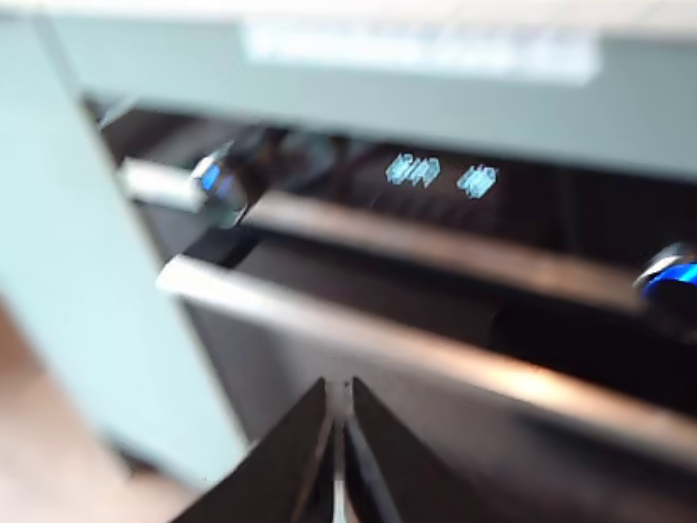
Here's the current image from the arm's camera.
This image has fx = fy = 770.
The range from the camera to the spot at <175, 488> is 151 centimetres.
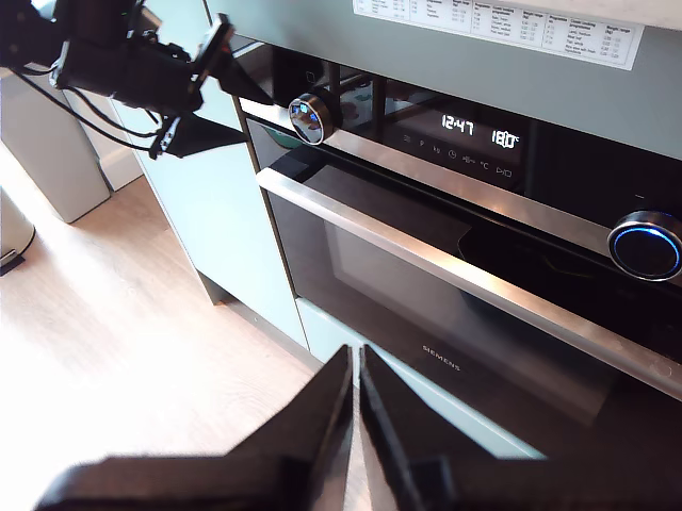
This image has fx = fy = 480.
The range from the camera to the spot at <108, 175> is 190 centimetres.
